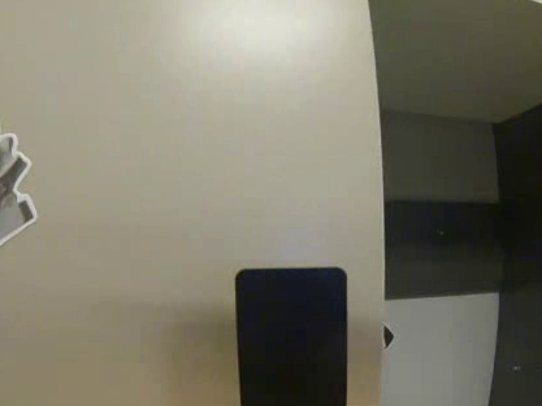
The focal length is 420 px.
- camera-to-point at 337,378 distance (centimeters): 10.4
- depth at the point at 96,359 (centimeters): 14.0
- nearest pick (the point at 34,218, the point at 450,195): point at 34,218
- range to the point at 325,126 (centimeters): 15.9
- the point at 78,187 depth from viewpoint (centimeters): 14.9
